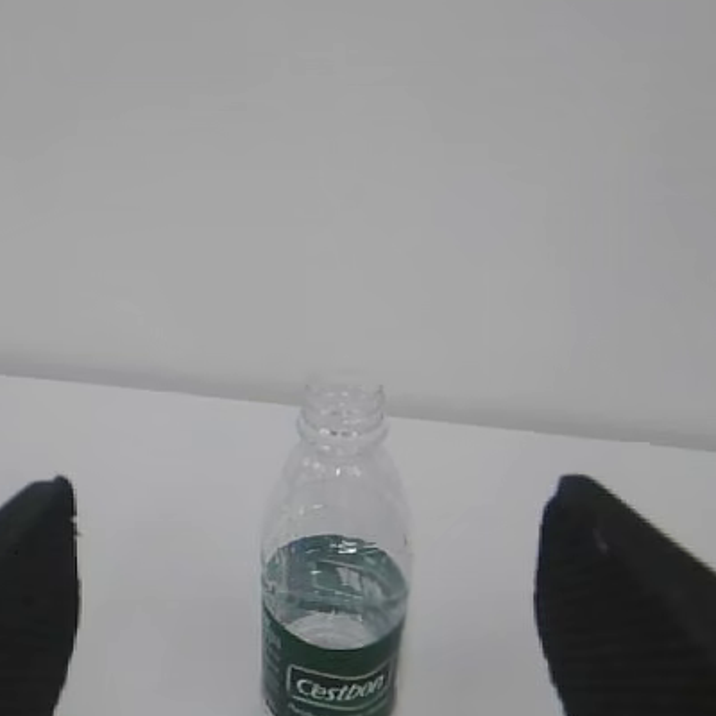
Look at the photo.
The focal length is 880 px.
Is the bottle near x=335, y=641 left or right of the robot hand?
Right
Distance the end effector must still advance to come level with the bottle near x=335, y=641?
Around 14.6 cm
